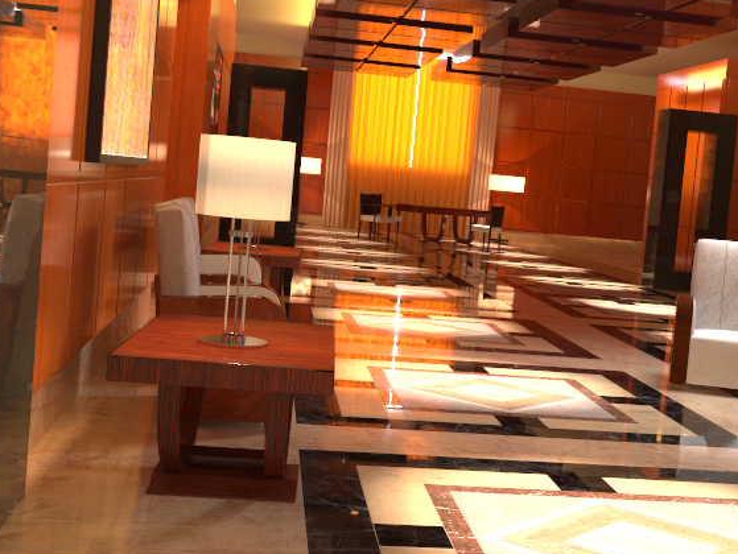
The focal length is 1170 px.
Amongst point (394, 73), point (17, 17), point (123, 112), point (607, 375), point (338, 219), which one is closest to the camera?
point (17, 17)

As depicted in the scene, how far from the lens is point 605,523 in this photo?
4.21 m

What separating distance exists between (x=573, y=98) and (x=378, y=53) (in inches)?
351

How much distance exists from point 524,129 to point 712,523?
23.4 meters

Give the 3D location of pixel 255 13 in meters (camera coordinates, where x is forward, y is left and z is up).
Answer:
(23.03, 2.21, 5.15)

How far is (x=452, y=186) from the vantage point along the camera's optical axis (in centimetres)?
2716

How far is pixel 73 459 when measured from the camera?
15.0ft

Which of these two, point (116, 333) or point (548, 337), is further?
point (548, 337)

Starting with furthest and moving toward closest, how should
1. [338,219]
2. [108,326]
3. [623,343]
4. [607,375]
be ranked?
[338,219]
[623,343]
[607,375]
[108,326]

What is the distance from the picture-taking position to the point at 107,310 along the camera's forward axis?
20.4 feet

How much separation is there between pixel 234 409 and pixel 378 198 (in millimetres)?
18691

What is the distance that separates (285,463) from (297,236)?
17.2m

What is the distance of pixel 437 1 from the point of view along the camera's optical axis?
1351cm

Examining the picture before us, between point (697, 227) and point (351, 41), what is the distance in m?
6.28

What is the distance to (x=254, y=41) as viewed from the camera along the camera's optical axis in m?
26.6

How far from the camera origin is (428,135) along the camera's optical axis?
1064 inches

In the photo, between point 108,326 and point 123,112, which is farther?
point 108,326

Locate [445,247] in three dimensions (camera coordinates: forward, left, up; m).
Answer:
(22.19, -1.46, 0.57)

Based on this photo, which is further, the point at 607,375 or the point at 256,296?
the point at 607,375

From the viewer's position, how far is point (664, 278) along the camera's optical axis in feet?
52.2

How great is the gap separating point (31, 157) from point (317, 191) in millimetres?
23347

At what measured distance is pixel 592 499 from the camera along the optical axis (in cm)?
453

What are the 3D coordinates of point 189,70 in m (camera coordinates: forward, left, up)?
(10.38, 1.57, 1.81)
